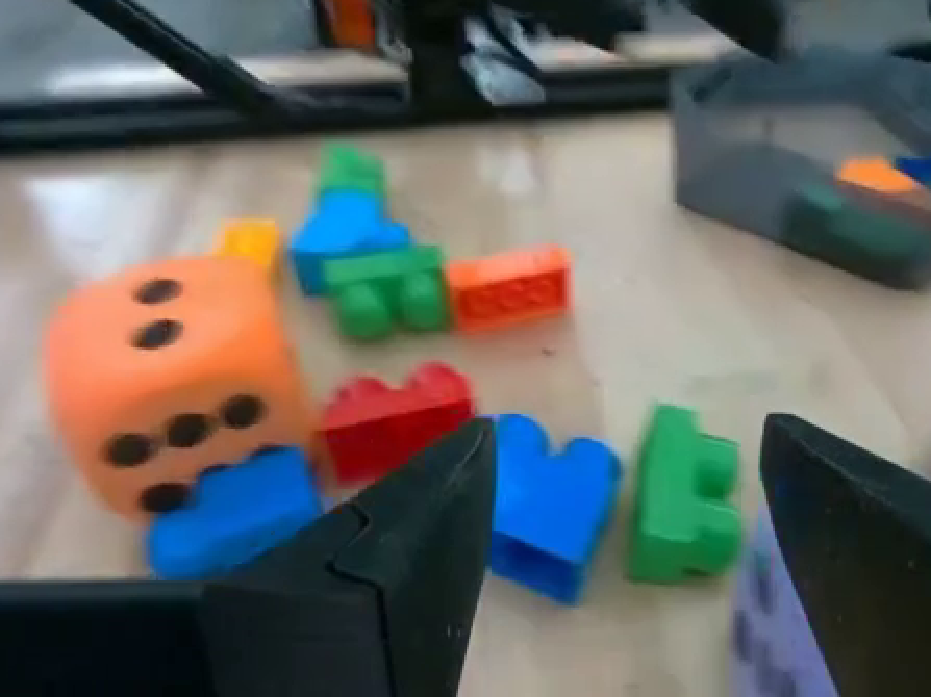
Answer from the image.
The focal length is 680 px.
For a vector drawn from the orange brick at (509,288) to the orange die at (171,373) in image coordinates, does its horizontal component point right or left?
left

To avoid crossing, the arm entering from the image's right edge should take which object, the blue block at (555,487) or the orange die at (171,373)?
the blue block

Sliding a ruler held flat across the picture from its top edge downward, which of the blue block at (555,487) or the orange die at (171,373) does the ruler reach first?
the orange die

If the only one of the orange die at (171,373) and the orange brick at (509,288) left unmoved is the one nearest the lens, is the orange brick at (509,288) left unmoved?
no

